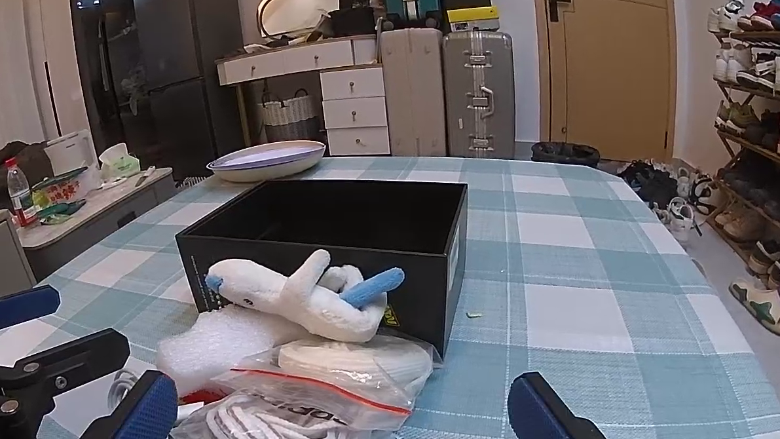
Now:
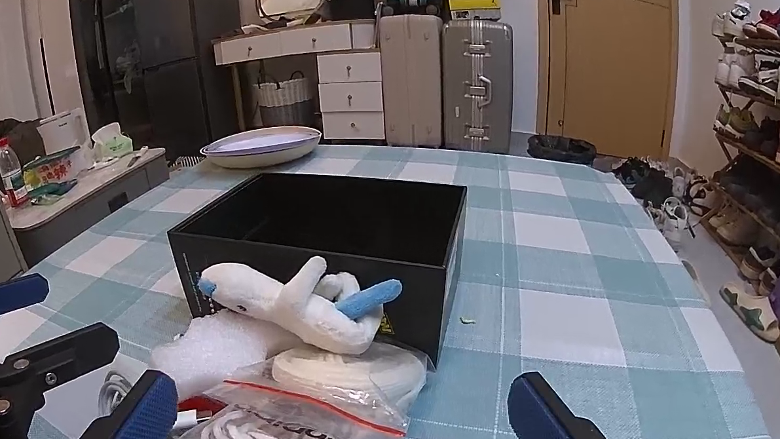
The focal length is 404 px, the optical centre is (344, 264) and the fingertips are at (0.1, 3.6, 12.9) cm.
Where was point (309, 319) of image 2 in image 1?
[314, 308]
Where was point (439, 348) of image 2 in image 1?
[445, 340]
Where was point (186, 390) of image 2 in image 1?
[193, 379]
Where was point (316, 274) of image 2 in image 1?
[320, 266]
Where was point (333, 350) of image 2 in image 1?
[338, 339]
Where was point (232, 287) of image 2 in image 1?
[238, 281]
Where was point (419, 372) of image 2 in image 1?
[425, 361]
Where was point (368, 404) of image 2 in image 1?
[373, 385]
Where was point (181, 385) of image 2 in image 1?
[187, 377]
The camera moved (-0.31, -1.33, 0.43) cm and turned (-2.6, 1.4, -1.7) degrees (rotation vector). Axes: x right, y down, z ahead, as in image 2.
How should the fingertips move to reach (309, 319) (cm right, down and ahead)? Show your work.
In image 1: (314, 308)
Lens distortion: small
With the camera's turn undone = (314, 308) rotated by (2.6, -1.4, 1.7) degrees = (303, 289)
Parallax in y = 289 - 319 = -30 px
Pixels from centre = 289 - 264 = 25 px
Depth = (focal length * move down - pixels from centre * move ahead) / parallax = (404 * (-1.33) - 25 * 0.43) / (-30) = (-537.32 - 10.75) / (-30) = -548.07 / (-30) = 18.3 cm
Right of the camera = (x - centre x) * depth / focal length = (309 - 344) * 18.3 / 404 = -1.6 cm
Down from the camera = (y - centre y) * depth / focal length = (319 - 264) * 18.3 / 404 = 2.5 cm
Offset = (right, down, depth) - fingertips = (-1.6, 2.5, 18.3) - (0.1, 3.6, 12.9) = (-1.7, -1.1, 5.4) cm
Would the fingertips close on that exact spot? no
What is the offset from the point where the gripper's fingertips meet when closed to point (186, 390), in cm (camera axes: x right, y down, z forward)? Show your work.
In image 1: (193, 379)
Lens distortion: large, but it mostly cancels out here
With the camera's turn undone = (193, 379) rotated by (2.6, -1.4, 1.7) degrees = (180, 356)
Parallax in y = 356 - 390 = -34 px
Pixels from centre = 356 - 264 = 92 px
Depth = (focal length * move down - pixels from centre * move ahead) / parallax = (404 * (-1.33) - 92 * 0.43) / (-34) = (-537.32 - 39.56) / (-34) = -576.88 / (-34) = 17.0 cm
Right of the camera ~ -7.3 cm
Down from the camera ~ 5.8 cm
Offset = (right, down, depth) - fingertips = (-7.3, 5.8, 17.0) - (0.1, 3.6, 12.9) = (-7.4, 2.2, 4.1) cm
Would the fingertips close on that exact spot? no
